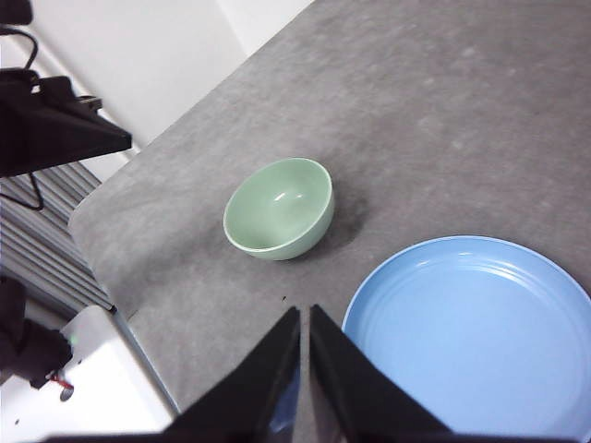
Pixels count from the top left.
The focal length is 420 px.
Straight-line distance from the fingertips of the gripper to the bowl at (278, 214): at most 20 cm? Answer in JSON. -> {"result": false}
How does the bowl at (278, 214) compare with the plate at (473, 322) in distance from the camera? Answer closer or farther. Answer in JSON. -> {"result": "farther"}
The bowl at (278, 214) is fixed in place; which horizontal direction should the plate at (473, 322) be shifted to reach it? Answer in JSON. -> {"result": "left"}
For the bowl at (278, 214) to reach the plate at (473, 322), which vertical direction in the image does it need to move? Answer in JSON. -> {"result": "down"}
